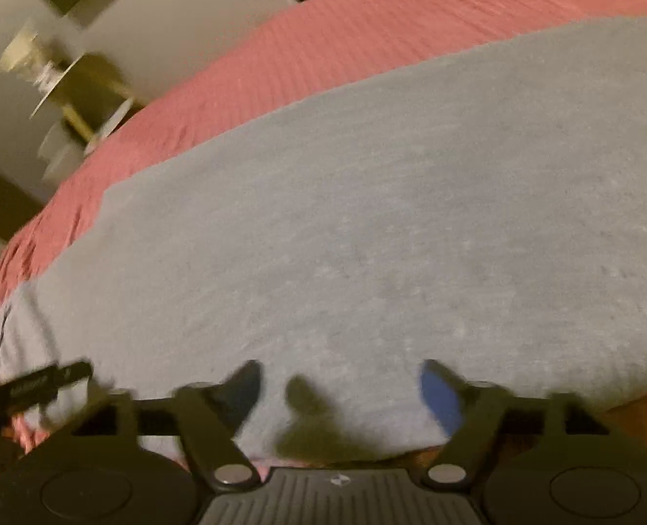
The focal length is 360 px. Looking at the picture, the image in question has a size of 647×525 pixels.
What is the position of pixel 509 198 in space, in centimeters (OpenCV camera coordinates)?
(8.3, -3.0, 14.5)

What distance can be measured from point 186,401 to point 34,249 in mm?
705

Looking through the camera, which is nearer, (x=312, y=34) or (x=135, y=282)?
(x=135, y=282)

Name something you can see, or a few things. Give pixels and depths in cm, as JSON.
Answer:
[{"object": "pink bedspread", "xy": [335, 27], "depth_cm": 32.5}]

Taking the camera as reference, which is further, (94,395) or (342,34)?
(342,34)

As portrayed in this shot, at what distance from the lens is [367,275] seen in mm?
162

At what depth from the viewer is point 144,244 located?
269 mm

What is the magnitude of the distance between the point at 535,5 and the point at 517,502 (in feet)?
1.200

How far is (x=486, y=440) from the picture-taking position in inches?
2.47

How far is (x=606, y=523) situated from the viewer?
31 mm

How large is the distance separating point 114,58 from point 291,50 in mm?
1784

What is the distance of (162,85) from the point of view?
5.474ft

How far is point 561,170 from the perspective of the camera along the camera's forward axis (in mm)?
140

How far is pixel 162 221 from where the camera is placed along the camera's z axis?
264mm

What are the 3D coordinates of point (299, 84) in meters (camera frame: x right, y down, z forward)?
(-0.023, -0.162, 0.300)

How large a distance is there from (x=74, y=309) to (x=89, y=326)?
0.046 meters

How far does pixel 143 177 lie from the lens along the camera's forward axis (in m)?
0.303

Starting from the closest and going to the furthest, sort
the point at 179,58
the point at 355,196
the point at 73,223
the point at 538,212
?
1. the point at 538,212
2. the point at 355,196
3. the point at 73,223
4. the point at 179,58
